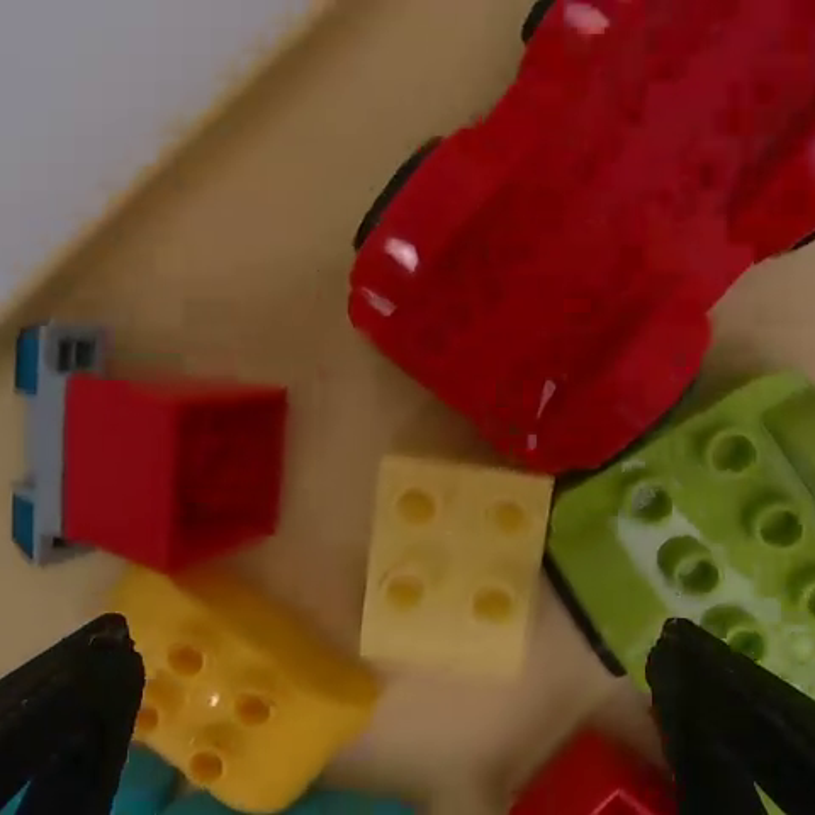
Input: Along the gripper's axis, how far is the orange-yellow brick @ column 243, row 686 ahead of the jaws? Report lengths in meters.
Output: 0.026 meters
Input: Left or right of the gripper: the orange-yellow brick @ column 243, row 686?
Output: left
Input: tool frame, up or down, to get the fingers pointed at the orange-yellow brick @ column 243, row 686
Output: down
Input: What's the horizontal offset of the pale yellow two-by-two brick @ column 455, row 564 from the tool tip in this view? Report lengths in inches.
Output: 0.5 inches to the right
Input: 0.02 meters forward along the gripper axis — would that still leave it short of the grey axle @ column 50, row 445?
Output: yes
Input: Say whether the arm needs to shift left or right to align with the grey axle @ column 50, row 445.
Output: left
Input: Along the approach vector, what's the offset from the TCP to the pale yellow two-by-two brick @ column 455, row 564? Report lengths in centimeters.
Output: 3.2 centimeters
